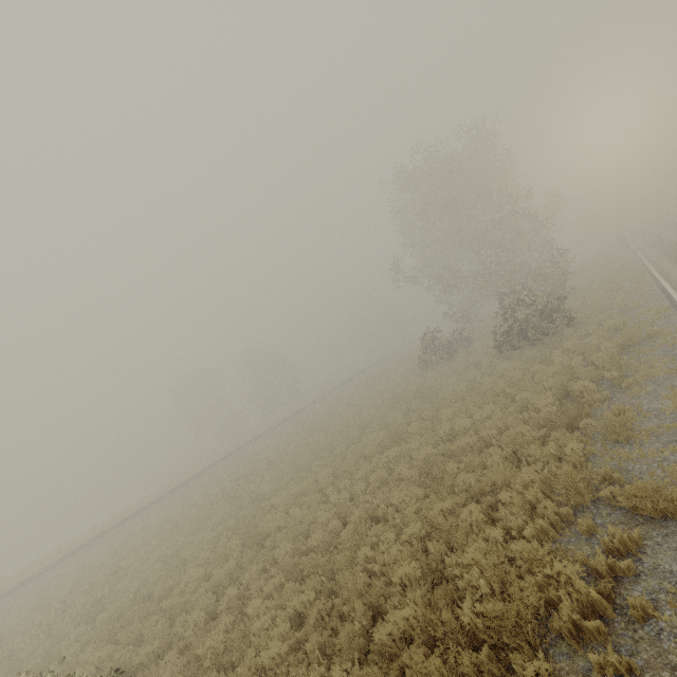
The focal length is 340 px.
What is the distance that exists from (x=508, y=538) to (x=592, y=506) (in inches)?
65.1

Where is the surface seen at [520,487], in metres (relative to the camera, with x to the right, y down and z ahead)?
(4.10, 3.34, 7.60)

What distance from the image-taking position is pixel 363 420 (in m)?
21.8

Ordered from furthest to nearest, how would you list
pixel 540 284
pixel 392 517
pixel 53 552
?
pixel 53 552
pixel 540 284
pixel 392 517

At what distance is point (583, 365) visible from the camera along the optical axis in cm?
1304

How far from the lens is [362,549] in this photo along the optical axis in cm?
819

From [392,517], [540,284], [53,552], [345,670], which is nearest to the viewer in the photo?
[345,670]

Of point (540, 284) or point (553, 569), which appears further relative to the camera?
point (540, 284)

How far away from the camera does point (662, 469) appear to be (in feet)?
20.6

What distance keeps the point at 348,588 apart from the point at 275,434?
30.6 m

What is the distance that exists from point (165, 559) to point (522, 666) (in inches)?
564

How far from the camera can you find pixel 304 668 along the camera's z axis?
6.09m

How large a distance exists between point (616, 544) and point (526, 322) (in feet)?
49.3

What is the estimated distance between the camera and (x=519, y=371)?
49.1ft

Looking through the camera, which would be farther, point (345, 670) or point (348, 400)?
point (348, 400)

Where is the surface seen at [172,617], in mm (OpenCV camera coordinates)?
(-4680, 7881, 9570)

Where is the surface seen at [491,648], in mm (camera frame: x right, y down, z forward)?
(2233, 4536, 4945)

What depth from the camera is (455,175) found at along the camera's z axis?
97.9ft

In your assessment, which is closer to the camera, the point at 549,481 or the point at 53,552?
the point at 549,481

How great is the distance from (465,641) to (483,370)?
47.2 ft
